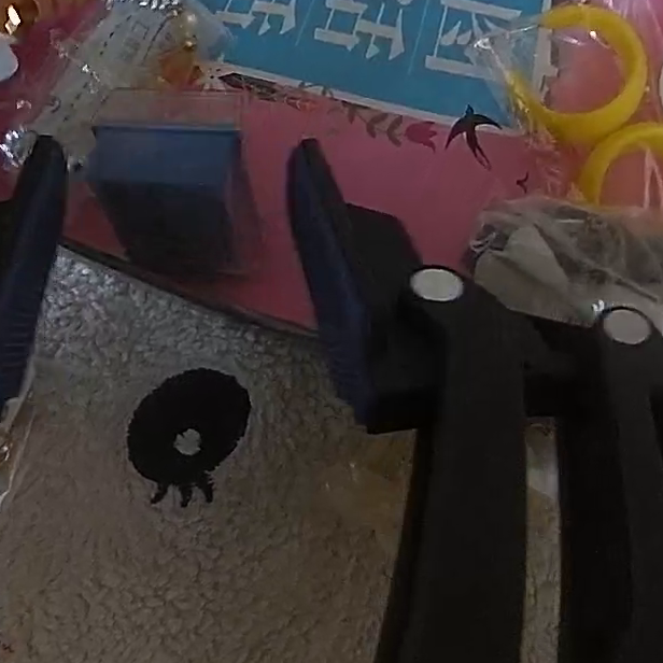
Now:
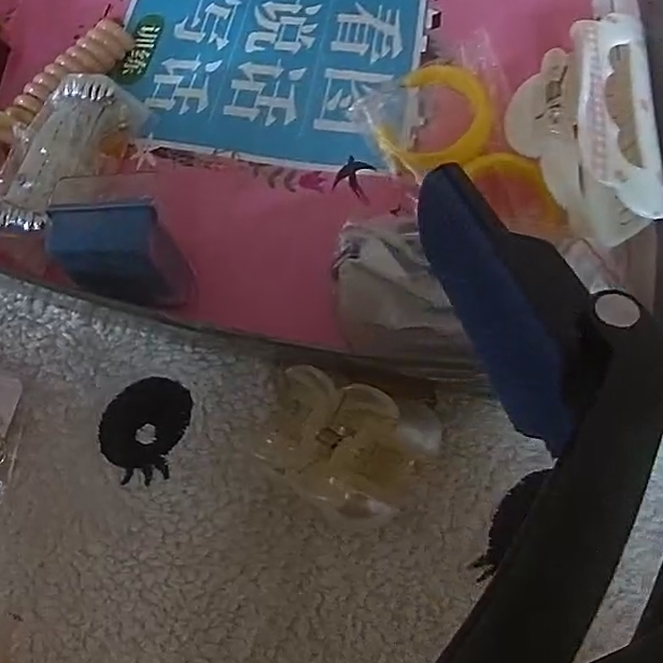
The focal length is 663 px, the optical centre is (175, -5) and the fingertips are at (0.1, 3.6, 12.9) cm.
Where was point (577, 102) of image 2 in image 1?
out of view
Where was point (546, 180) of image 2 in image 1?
out of view
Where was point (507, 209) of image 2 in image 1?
[651, 195]
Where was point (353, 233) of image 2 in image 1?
[496, 215]
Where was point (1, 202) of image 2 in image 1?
[26, 132]
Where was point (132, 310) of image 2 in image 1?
[180, 283]
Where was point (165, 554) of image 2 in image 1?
[198, 596]
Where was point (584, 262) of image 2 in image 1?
out of view
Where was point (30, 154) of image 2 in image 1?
[68, 72]
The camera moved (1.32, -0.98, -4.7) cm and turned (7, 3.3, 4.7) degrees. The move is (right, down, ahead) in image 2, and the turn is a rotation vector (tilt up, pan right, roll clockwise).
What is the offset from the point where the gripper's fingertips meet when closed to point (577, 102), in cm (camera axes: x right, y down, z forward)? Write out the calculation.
Match in image 1: out of view, so can't triangulate
Depth ≈ 15.4 cm
Right of the camera ≈ 10.9 cm
Down from the camera ≈ 2.9 cm
From the fingertips = (right, down, depth) - fingertips = (10.9, 2.9, 15.4) - (0.1, 3.6, 12.9) = (10.8, -0.7, 2.5) cm
Between the fingers? no
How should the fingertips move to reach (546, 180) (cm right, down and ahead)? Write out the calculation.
Match in image 1: out of view, so can't triangulate
Depth ≈ 15.3 cm
Right of the camera ≈ 10.0 cm
Down from the camera ≈ 5.0 cm
From the fingertips = (right, down, depth) - fingertips = (10.0, 5.0, 15.3) - (0.1, 3.6, 12.9) = (9.9, 1.4, 2.4) cm
Between the fingers? no
